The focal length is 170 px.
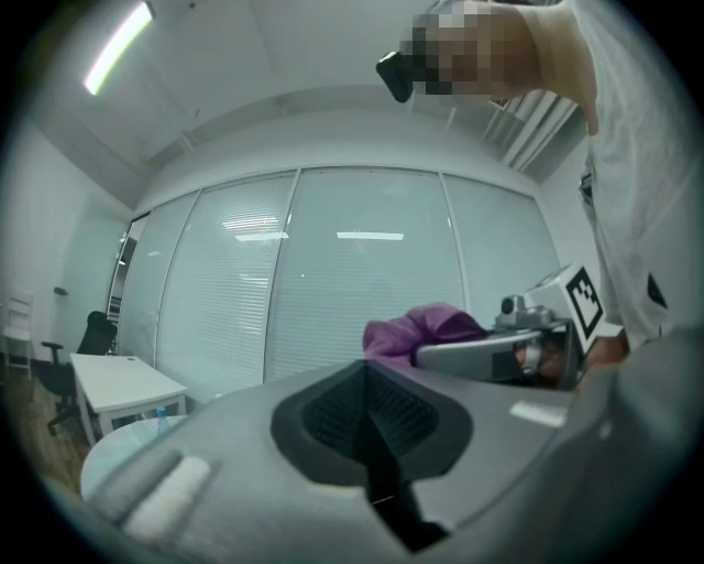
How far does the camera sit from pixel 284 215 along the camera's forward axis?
1045mm

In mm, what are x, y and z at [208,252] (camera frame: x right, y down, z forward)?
(-1106, -207, 996)

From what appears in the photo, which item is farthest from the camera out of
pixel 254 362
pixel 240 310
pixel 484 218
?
pixel 484 218

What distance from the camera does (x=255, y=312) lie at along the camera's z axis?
2.854 ft

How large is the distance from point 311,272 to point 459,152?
1.736 metres

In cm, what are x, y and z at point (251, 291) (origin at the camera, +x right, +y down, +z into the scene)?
(-63.2, 6.7, 90.6)

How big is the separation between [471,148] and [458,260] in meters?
1.400

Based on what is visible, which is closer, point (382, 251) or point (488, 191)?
point (382, 251)

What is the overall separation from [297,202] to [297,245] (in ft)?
1.157

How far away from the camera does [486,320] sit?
2.702ft

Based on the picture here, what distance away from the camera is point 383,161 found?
1150 millimetres

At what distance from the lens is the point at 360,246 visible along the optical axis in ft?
3.177

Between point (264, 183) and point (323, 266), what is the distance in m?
0.936

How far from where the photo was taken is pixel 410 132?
1.273m

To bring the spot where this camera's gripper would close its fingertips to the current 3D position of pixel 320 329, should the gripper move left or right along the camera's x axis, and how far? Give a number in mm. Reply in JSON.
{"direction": "left", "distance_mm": 195}

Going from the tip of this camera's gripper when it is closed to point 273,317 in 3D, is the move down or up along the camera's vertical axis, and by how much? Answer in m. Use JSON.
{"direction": "down", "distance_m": 0.157}

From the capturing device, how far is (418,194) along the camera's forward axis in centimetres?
106.9

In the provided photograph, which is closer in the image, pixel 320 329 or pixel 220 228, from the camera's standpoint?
pixel 320 329

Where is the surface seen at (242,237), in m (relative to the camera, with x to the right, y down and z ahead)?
(-0.796, -0.302, 1.015)

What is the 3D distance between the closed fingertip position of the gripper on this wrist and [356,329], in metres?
0.761

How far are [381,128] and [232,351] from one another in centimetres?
220.9

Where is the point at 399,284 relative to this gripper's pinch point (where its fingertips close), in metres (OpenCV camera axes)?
(0.235, -0.029, 0.790)

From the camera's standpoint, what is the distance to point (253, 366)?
78.2cm

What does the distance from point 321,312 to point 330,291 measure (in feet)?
0.404

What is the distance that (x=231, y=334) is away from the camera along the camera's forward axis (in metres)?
0.835

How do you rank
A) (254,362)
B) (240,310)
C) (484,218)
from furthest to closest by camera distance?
(484,218), (240,310), (254,362)
